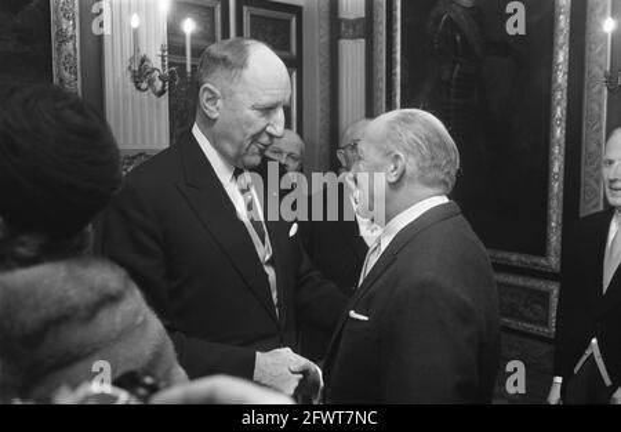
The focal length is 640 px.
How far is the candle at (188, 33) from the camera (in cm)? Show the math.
Endpoints: (188, 17), (188, 77)
True size: about 32.6 cm
Size in pixels = 77 - 17 = 60 px
Distance = focal length * true size / size in pixels = 640 * 32.6 / 60 = 347.7 cm
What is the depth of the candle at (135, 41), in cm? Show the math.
Endpoints: (135, 12), (134, 69)
True size: about 38.4 cm
Size in pixels = sqrt((135 - 134)^2 + (69 - 12)^2) = 57 px
Distance = focal length * true size / size in pixels = 640 * 38.4 / 57 = 431.2 cm
